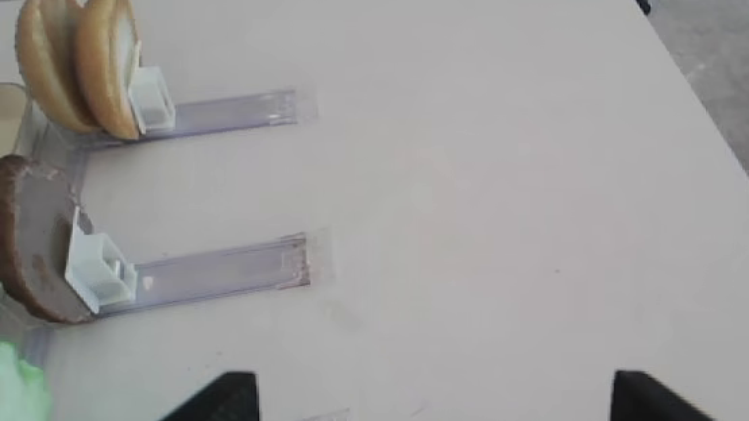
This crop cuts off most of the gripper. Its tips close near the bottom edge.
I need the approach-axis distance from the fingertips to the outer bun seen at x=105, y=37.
13.0 in
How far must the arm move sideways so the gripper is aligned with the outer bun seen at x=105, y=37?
left 7.8 in
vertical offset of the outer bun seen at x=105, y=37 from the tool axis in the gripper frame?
up 2.2 in
